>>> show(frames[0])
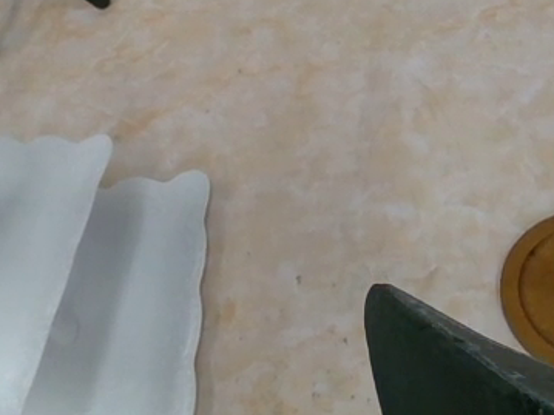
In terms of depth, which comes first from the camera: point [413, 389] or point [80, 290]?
Point [413, 389].
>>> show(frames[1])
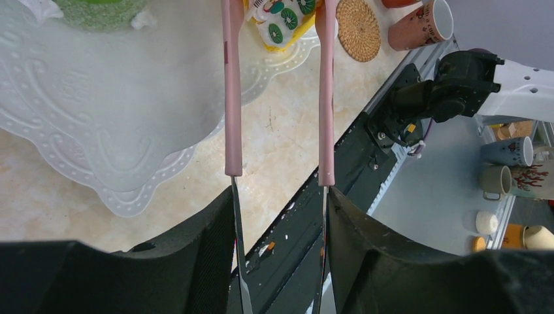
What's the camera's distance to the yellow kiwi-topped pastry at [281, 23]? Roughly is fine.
16 centimeters.
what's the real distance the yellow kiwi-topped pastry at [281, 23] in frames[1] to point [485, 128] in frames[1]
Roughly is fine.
79 centimeters.
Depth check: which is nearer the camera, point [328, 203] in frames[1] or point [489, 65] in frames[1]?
Point [328, 203] in frames[1].
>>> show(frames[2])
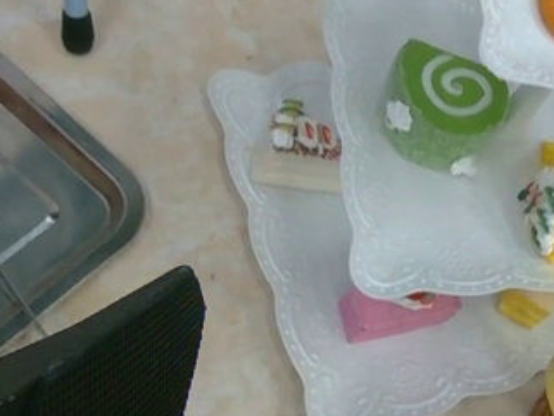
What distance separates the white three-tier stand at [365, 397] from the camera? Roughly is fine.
42 centimeters.
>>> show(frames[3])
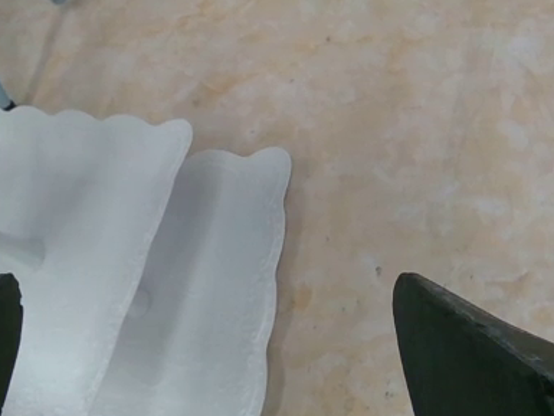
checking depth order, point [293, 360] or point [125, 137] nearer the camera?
Point [125, 137].
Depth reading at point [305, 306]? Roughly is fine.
45 centimeters.
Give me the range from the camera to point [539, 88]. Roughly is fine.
45 centimeters.
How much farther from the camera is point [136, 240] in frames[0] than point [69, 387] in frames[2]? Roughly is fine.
42 centimeters.
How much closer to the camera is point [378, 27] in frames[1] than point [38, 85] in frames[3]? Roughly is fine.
13 centimeters.
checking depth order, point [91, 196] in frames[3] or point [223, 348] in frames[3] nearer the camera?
Point [91, 196] in frames[3].
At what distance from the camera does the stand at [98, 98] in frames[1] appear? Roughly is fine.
14 centimeters.
